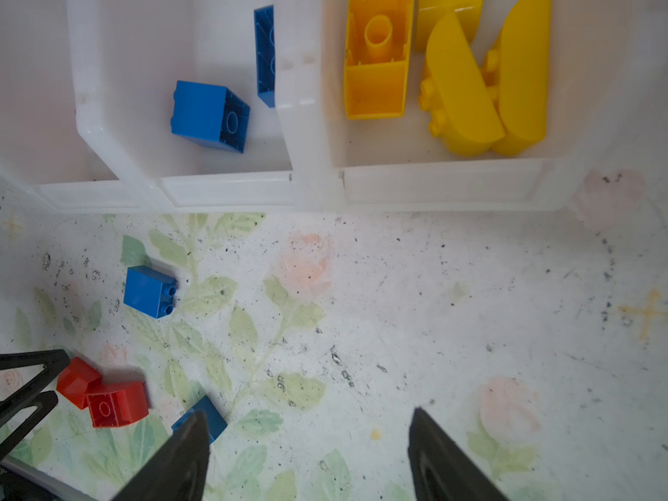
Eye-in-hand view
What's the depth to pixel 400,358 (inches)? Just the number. 8.1
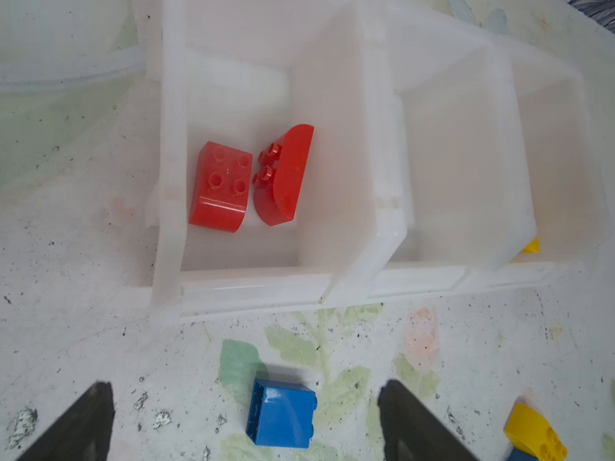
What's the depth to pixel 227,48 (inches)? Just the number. 8.6
